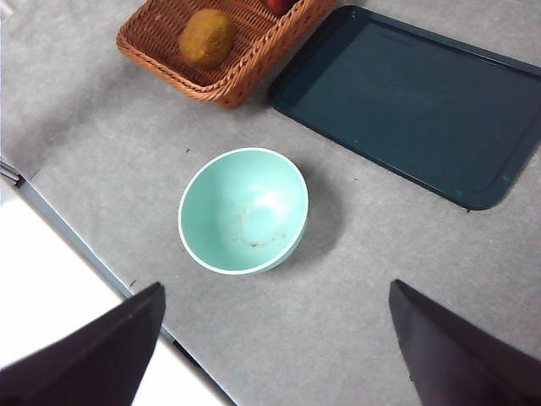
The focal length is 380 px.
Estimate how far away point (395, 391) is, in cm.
29.7
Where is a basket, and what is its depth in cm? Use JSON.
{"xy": [147, 38], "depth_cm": 48.4}
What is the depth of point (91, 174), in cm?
46.4
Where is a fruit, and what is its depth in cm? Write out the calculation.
Pixel: (207, 37)
Edge pixels: (186, 26), (230, 51)
Size in the image = sqrt((230 - 186)**2 + (51 - 26)**2) = 51 px
Physical size ~ 5.7 cm
Depth = focal length * physical size / size in the image = 380 * 5.7 / 51 = 42.5 cm
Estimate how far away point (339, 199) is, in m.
0.37
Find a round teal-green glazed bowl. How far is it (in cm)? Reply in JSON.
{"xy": [243, 211], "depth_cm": 39.3}
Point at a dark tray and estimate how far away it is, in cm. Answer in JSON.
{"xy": [442, 110], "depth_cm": 37.9}
